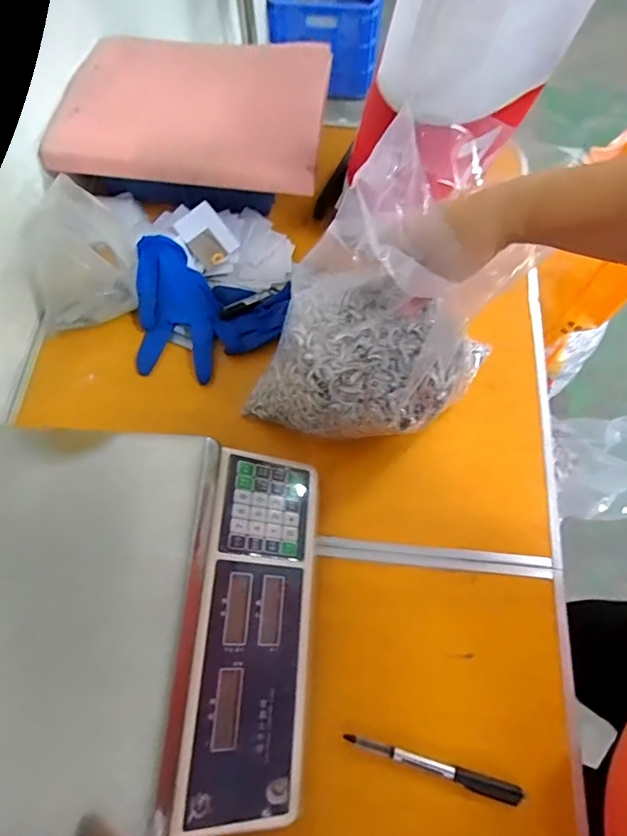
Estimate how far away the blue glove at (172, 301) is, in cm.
56.9
